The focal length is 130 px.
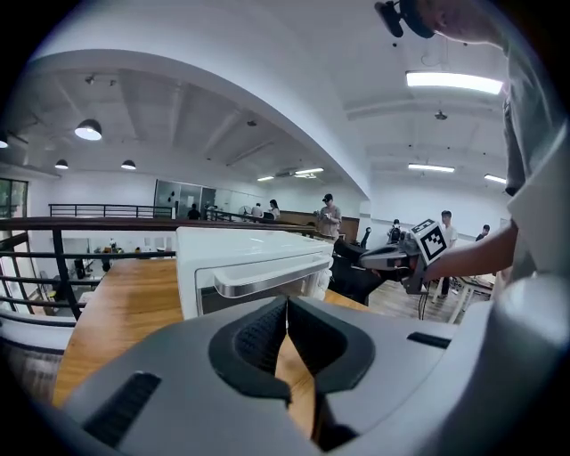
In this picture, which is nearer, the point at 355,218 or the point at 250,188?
the point at 355,218

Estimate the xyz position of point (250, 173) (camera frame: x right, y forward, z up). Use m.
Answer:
(-1.491, 5.768, 2.546)

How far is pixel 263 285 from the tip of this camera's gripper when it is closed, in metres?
0.116

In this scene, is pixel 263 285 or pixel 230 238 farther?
pixel 230 238

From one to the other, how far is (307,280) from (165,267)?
2.429 ft

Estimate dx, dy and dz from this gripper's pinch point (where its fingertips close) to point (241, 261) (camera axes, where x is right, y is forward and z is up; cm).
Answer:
(-7.9, 10.9, -0.2)

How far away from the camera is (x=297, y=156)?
430.0 cm

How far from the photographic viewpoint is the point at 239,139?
360.0 centimetres

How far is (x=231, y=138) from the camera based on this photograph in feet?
11.636

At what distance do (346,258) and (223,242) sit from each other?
748mm

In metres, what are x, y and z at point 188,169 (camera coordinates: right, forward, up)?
(-3.794, 4.450, 2.373)

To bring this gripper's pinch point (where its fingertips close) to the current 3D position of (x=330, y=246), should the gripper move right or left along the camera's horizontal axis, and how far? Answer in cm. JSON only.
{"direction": "right", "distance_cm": 15.2}

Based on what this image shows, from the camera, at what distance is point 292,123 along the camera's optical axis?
51.87 inches

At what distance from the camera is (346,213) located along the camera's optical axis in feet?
15.876

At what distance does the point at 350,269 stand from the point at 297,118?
67.45 inches

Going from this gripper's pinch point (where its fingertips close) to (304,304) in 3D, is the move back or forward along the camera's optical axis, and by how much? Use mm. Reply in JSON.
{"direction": "back", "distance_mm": 19}

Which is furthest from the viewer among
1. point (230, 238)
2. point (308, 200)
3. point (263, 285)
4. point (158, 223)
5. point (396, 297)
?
point (308, 200)

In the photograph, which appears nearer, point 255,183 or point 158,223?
point 158,223

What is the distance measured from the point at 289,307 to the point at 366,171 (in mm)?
4717

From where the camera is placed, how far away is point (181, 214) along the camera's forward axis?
4904 millimetres

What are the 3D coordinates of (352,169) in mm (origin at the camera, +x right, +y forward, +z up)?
(1565, 2711, 1351)

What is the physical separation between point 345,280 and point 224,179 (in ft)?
20.098

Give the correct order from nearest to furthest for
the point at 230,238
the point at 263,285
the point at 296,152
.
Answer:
the point at 263,285 < the point at 230,238 < the point at 296,152

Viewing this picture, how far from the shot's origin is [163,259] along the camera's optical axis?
2.149 ft

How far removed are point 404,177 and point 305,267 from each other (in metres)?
5.369

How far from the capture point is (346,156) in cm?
247.4

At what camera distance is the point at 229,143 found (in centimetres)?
384.6
